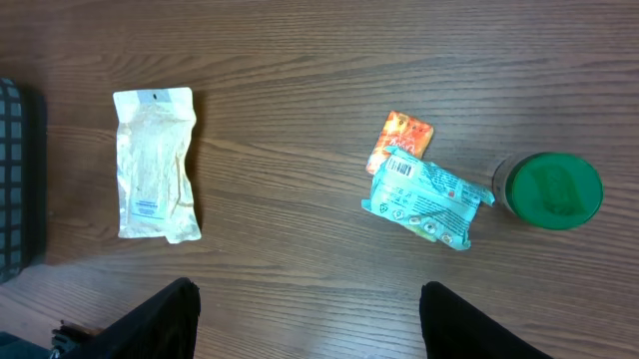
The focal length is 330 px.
Measured from the fingertips, the barcode is 271 mm away.
Along the gripper's pointing direction, the green-lidded jar lies ahead of the fingertips by 175 mm.
The side-to-side move that centers the gripper on the green-lidded jar is 194 mm right.
